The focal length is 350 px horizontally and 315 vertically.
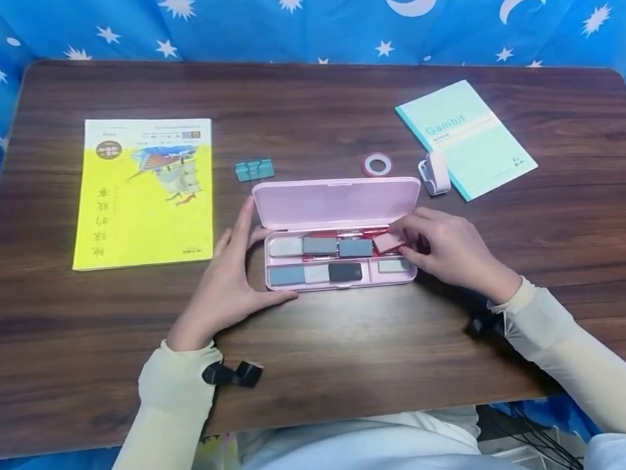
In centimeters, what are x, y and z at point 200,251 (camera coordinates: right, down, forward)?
(-14.6, 2.6, 49.7)

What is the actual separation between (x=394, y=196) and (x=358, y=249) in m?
0.093

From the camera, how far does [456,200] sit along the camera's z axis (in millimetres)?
515

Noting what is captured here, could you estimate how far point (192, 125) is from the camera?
1.853 ft

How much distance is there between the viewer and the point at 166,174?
1.761 ft

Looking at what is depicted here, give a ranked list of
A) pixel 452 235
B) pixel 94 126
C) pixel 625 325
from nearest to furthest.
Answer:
pixel 452 235
pixel 625 325
pixel 94 126

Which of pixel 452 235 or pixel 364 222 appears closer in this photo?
pixel 452 235

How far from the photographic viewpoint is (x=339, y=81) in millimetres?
606

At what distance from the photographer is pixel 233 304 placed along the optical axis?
41.9cm

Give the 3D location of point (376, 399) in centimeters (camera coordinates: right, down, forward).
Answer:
(7.8, 22.6, 42.4)

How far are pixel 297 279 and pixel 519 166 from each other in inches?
15.61

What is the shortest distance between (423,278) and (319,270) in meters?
0.142

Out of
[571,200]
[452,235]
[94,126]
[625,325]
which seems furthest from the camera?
[94,126]

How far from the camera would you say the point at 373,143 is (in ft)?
1.807

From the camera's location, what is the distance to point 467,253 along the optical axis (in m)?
0.381

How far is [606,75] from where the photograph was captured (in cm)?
59.2

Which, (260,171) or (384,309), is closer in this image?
(384,309)

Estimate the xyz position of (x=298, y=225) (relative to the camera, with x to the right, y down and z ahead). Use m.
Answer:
(-0.018, -0.014, 0.487)

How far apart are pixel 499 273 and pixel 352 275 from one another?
0.610ft

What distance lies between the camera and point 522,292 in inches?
14.19

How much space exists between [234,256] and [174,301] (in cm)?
12.8

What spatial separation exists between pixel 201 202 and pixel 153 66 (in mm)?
295
